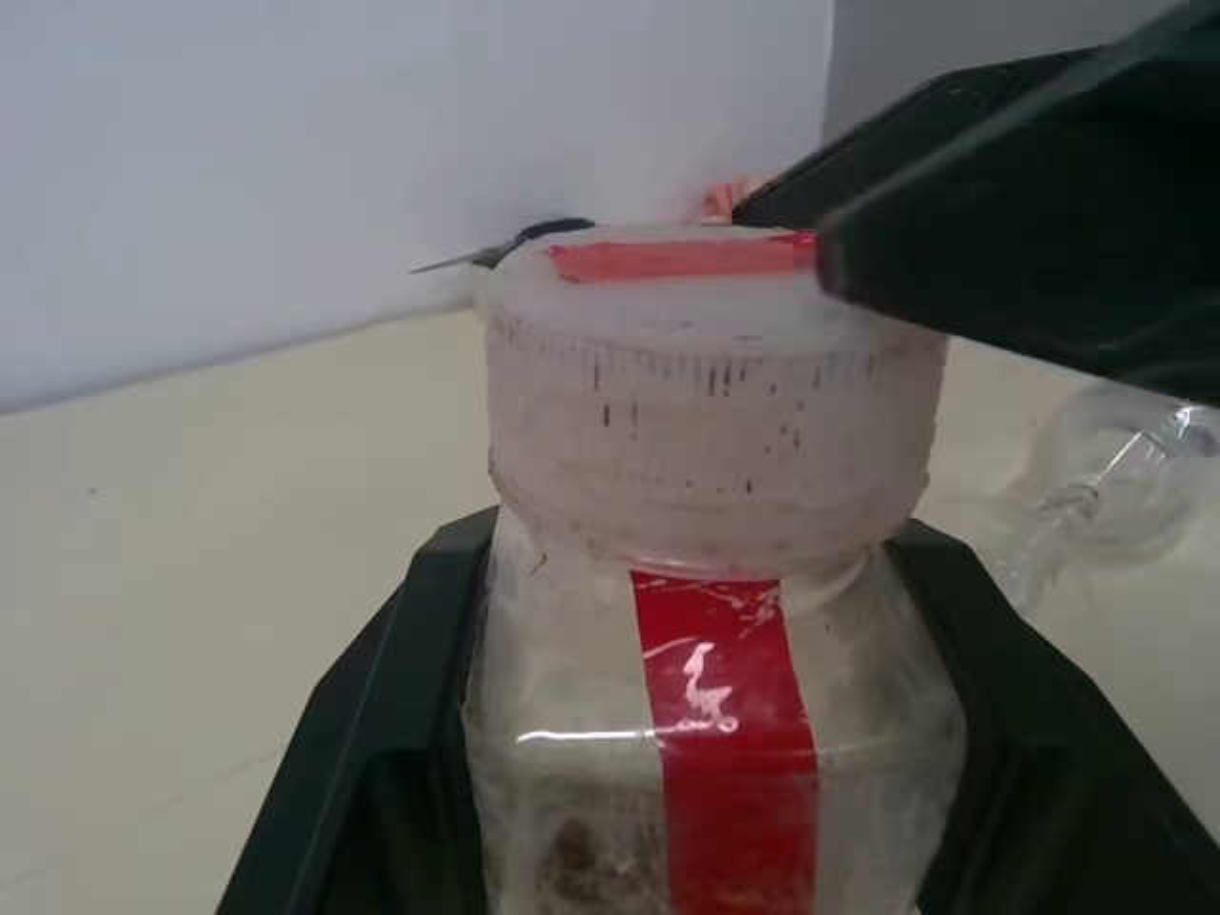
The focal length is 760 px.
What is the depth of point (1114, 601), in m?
0.283
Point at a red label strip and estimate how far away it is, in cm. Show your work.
Pixel: (725, 715)
Edge pixels: (658, 750), (811, 732)
Apparent size = √((811 − 658)² + (750 − 732)²) = 154 px
Physical size ≈ 1.2 cm
Depth = focal length × physical size ÷ apparent size = 760 × 1.2 ÷ 154 = 5.9 cm
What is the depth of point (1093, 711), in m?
0.060
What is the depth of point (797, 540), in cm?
6.2
